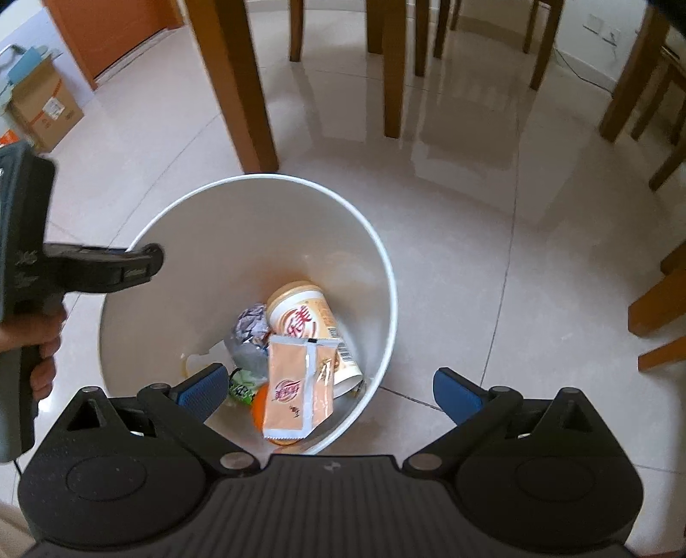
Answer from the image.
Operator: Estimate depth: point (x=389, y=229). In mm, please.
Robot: 533
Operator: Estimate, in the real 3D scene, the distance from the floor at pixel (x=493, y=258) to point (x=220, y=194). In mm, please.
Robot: 447
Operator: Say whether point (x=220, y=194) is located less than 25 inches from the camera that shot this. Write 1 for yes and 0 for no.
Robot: 1
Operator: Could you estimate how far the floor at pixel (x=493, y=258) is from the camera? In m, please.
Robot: 0.511
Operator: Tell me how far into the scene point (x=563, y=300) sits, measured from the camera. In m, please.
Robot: 0.479
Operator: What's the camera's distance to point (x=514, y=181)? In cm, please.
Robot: 58.2
